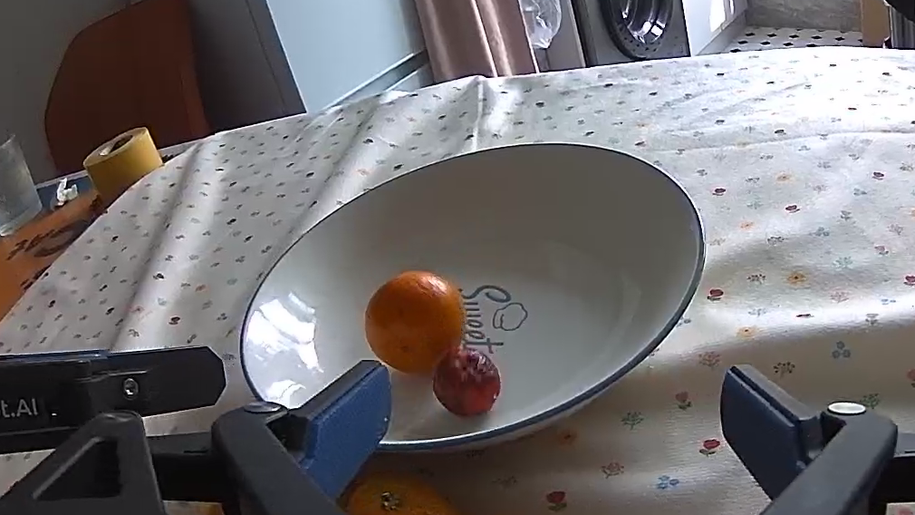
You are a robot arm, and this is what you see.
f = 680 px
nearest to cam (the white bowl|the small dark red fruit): small dark red fruit
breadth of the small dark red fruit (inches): 1
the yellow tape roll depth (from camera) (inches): 23
